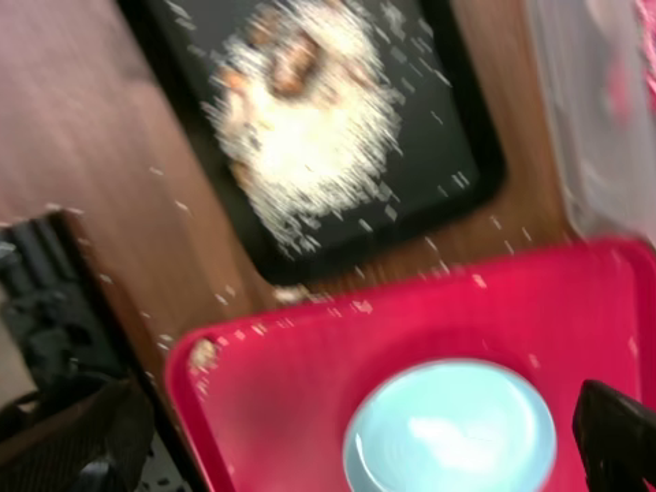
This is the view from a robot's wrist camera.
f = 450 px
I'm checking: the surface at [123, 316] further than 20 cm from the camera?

yes

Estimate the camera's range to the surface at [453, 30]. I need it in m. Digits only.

0.289

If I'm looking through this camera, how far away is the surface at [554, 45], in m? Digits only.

0.299

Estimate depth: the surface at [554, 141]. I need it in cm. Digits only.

31.9

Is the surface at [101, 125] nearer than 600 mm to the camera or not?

yes

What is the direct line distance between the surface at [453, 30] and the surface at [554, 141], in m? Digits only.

0.112

